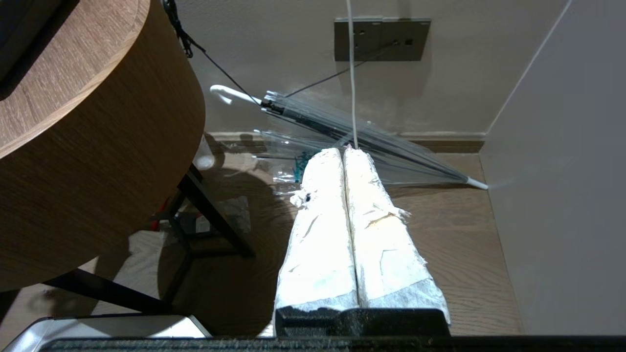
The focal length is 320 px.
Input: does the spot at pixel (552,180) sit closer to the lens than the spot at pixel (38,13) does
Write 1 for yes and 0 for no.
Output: 0
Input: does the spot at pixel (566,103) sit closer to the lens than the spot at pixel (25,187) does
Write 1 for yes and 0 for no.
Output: 0
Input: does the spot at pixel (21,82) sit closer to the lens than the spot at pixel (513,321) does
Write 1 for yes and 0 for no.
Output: 1
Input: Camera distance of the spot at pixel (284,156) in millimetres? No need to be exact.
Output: 867
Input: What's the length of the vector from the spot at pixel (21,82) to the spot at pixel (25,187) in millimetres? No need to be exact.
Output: 98
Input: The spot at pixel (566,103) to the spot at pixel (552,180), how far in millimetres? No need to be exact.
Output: 132
